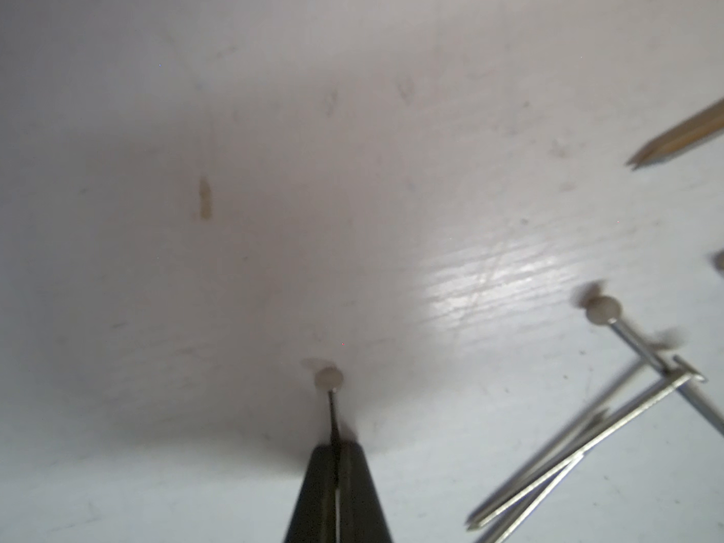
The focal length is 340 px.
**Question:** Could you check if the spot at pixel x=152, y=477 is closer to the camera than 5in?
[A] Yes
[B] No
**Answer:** [A]

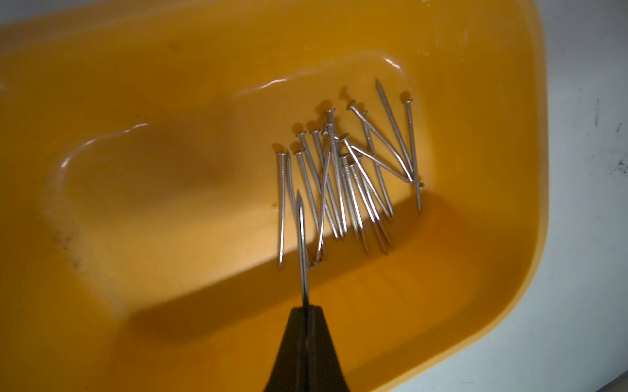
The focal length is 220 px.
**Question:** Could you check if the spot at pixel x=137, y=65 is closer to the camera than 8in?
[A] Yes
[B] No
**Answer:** [A]

